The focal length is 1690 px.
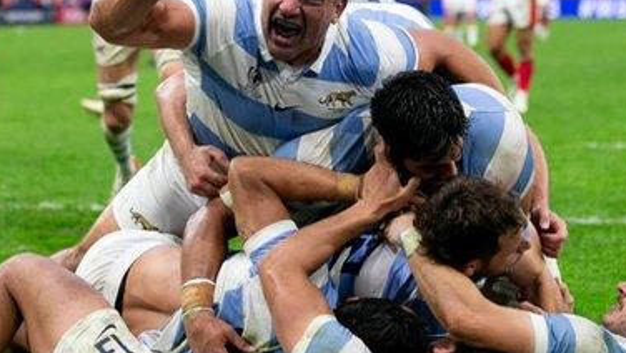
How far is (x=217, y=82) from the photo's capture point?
594 cm

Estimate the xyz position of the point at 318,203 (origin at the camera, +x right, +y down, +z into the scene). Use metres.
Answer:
(0.02, 0.09, 5.66)

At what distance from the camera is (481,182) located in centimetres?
492

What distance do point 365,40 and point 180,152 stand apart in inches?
33.5

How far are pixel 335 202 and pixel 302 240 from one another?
0.52 m

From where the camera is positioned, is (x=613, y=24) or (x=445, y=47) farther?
(x=613, y=24)

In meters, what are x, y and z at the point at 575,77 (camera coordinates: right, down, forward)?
(3.69, -1.39, 23.81)

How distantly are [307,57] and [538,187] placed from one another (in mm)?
934

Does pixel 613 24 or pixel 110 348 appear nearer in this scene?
pixel 110 348

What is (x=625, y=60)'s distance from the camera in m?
27.1

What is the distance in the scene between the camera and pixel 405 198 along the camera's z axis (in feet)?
17.2

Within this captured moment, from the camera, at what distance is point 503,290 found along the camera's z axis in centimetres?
530

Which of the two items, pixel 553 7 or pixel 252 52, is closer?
pixel 252 52

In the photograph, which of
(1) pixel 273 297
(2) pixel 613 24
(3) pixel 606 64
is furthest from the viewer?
(2) pixel 613 24

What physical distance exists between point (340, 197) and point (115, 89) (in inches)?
228

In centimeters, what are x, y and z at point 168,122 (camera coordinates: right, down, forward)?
(-55, -21, 646)

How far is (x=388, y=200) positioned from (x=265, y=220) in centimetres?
43

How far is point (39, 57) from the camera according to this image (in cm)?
3138

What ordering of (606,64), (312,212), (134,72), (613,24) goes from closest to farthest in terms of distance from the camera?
(312,212) < (134,72) < (606,64) < (613,24)

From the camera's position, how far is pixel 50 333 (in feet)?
17.0

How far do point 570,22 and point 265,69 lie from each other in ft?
138

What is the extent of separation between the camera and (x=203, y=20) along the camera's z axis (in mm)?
5706

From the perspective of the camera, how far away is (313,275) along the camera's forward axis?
5.32m
